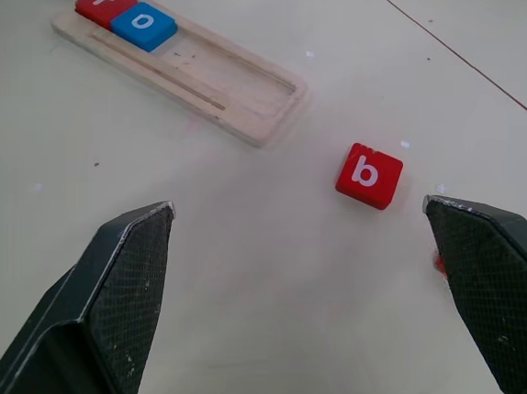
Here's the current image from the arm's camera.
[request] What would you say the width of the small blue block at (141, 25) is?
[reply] The small blue block at (141, 25) is approximately 3.4 centimetres in width.
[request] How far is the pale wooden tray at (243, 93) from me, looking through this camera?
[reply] In camera coordinates, the pale wooden tray at (243, 93) has a depth of 23.0 centimetres.
